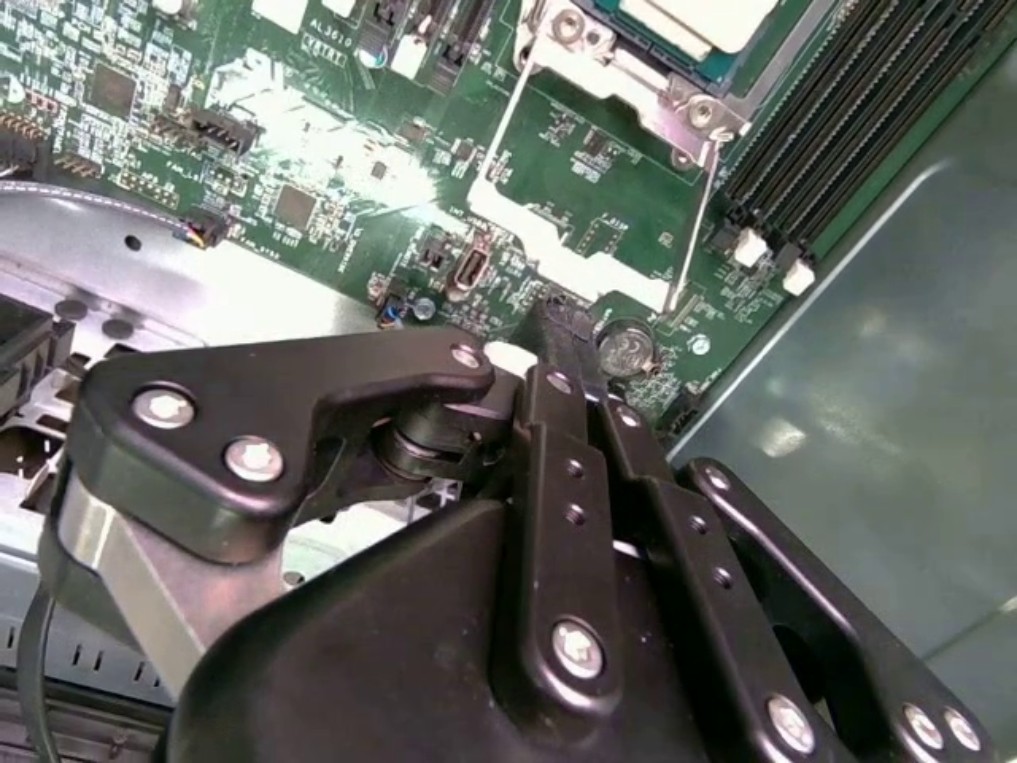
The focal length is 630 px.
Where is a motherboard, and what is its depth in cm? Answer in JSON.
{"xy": [658, 162], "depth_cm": 19.6}
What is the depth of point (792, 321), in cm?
21.9
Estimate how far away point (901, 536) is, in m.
0.150
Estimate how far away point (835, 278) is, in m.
0.209
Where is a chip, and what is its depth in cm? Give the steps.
Position in the image: (115, 88)
Opposite edges: (106, 110), (119, 72)
Size in the image = √((119 − 106)² + (110 − 72)²) = 40 px
Physical size ≈ 1.2 cm
Depth = focal length × physical size ÷ size in the image = 630 × 1.2 ÷ 40 = 18.9 cm
